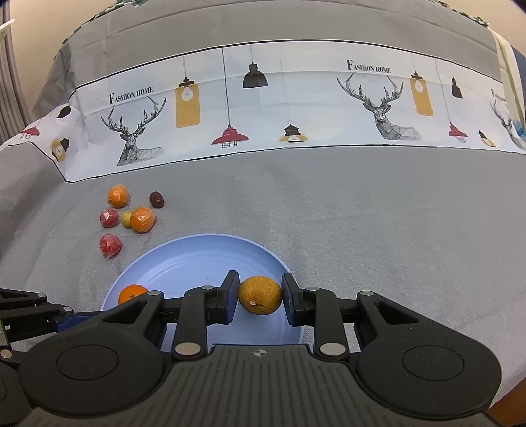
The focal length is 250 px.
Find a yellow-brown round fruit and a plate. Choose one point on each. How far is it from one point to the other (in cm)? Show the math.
Yellow-brown round fruit: at (259, 294), depth ≈ 12.7 cm
Plate: at (192, 265), depth ≈ 26.6 cm
Difference in the image plane ≈ 7.8 cm
Depth difference = 26.6 - 12.7 = 13.9 cm
Straight-line distance = √(difference in the image plane² + depth difference²) = √(7.8² + 13.9²) = 15.9 cm
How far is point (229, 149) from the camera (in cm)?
49.5
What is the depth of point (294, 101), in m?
0.523
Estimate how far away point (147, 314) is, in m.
0.072
